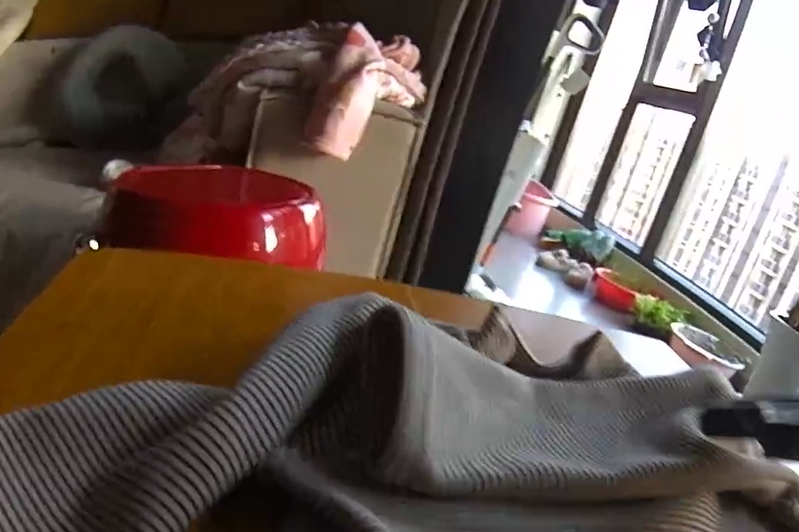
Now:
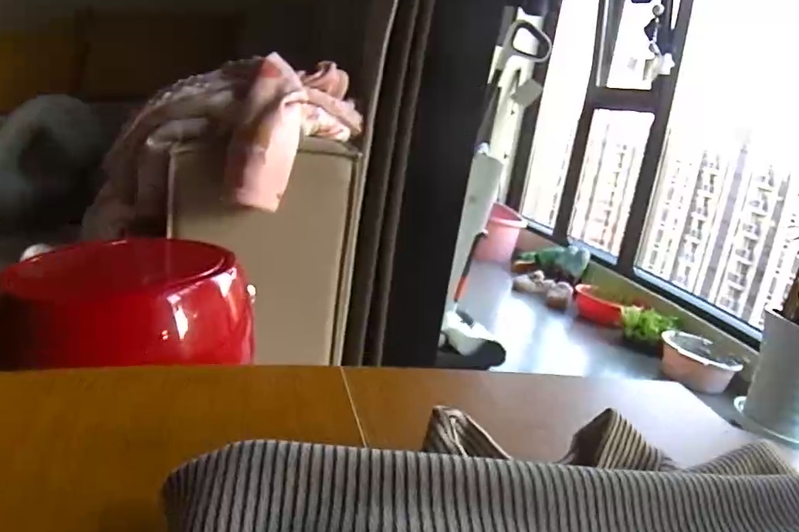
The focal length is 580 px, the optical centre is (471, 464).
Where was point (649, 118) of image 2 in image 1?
[690, 119]
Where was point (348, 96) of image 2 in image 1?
[416, 69]
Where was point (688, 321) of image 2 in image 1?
[698, 317]
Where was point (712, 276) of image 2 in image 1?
[735, 282]
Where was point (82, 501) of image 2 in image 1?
[224, 337]
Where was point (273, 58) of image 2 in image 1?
[358, 27]
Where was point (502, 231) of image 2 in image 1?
[534, 207]
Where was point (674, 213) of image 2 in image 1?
[706, 215]
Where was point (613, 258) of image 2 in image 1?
[637, 248]
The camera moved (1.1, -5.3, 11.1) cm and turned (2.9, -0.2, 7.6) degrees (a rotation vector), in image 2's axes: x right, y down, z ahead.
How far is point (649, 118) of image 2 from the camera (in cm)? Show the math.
In image 1: (690, 119)
Lens distortion: too large to triangulate
Depth ≈ 250.7 cm
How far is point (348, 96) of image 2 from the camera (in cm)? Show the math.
In image 1: (416, 69)
Lens distortion: too large to triangulate
Depth ≈ 76.3 cm
